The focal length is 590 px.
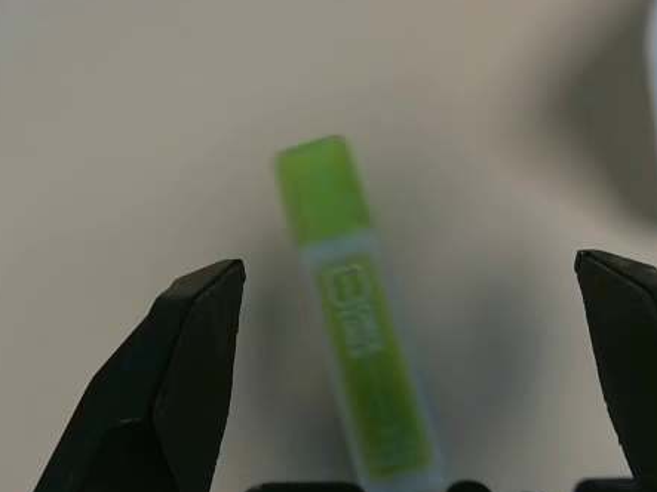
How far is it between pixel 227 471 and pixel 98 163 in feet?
0.373

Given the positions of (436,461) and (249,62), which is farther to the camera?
(249,62)

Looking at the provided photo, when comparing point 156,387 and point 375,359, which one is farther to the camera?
point 375,359

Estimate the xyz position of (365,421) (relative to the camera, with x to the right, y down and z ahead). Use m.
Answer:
(0.011, 0.051, 0.168)

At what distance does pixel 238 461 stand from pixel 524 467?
84 millimetres

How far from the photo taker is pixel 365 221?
0.188 metres

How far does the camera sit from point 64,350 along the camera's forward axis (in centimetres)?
19.4

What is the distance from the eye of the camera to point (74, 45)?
0.738 ft

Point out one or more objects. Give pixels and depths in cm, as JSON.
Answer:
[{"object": "green bar", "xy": [352, 316], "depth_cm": 17.7}]

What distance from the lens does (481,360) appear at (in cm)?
17.2

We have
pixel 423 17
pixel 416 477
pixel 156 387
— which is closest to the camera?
pixel 156 387

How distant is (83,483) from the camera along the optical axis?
0.228 ft

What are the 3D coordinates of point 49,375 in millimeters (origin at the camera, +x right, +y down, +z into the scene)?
(-89, 42, 193)

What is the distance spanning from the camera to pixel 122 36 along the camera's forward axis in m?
0.222

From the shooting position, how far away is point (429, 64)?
0.652ft

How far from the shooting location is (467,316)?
17.5 centimetres

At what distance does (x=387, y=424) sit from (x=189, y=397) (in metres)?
0.090
